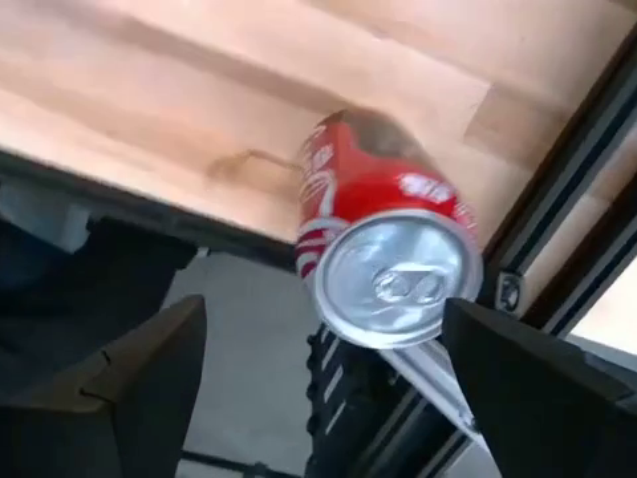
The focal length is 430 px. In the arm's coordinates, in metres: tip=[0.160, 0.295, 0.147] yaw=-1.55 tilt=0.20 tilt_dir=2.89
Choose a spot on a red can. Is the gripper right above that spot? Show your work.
Red can: at (388, 258)
Going straight down, the gripper lands at: (333, 241)
Offset right in the image ≈ 0.018 m
Offset up in the image ≈ -0.003 m
Image right, in the arm's axes = (cos(yaw), sin(yaw)) = (cos(-1.55), sin(-1.55)) = (0.021, -1.000)
Image up, in the arm's axes = (-sin(yaw), cos(yaw)) = (1.000, 0.021)
Move = offset right · image right + offset up · image up = 0.018 · (0.021, -1.000) + (-0.003) · (1.000, 0.021) = (-0.003, -0.018) m
Target = tip + move = (0.160, 0.295) + (-0.003, -0.018) = (0.157, 0.277) m
Distance to move = √((-0.003)² + (-0.018)²) = 0.018 m
Lined up (within 0.02 m)? 0.018 < 0.02, so yes
